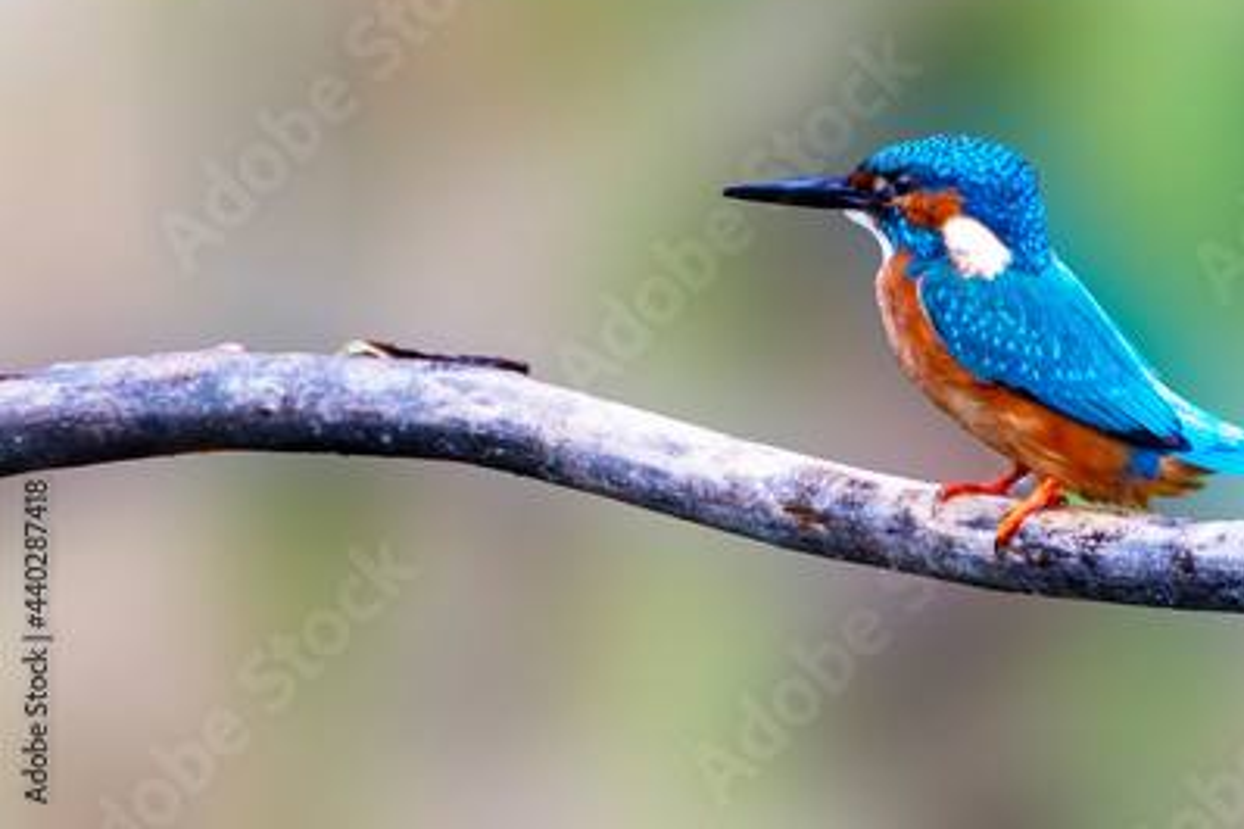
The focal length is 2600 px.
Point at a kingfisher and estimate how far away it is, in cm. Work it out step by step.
Location: (1017, 331)
Endpoints: (855, 169), (1180, 493)
Span in the image = √((1180 - 855)² + (493 - 169)²) = 459 px
Actual span ≈ 10.1 cm
Depth = focal length × actual span / span in the image = 2600 × 10.1 / 459 = 57.2 cm
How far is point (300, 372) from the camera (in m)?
0.59
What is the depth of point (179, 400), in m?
0.59
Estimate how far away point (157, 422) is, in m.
0.59
